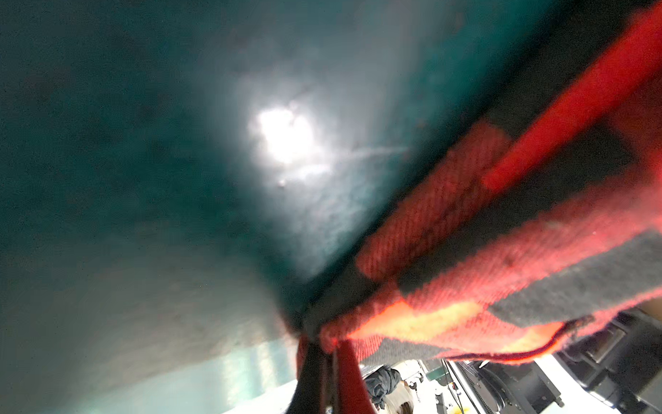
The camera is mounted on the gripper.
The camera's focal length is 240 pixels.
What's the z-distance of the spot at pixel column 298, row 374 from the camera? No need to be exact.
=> 0.10 metres
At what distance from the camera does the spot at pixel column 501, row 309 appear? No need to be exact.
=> 0.08 metres
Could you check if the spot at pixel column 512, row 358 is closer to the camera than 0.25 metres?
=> yes
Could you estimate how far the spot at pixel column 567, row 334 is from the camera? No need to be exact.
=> 0.10 metres
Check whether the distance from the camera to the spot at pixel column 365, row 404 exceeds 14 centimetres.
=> no
